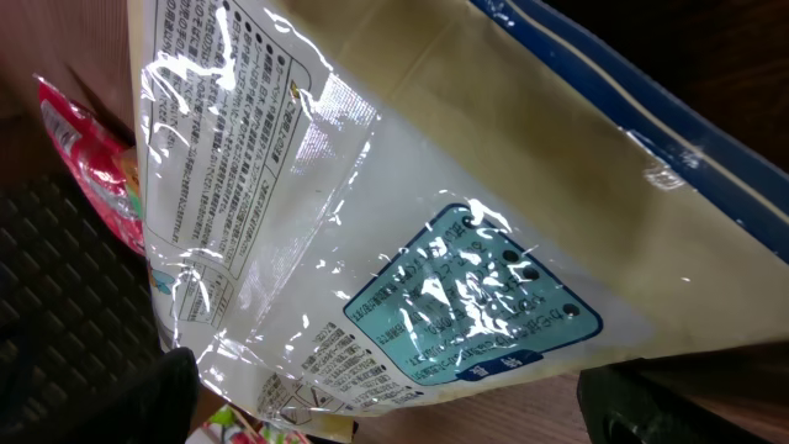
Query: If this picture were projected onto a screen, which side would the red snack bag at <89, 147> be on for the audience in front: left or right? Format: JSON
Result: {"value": "left"}
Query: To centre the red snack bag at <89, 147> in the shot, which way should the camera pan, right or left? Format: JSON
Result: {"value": "left"}
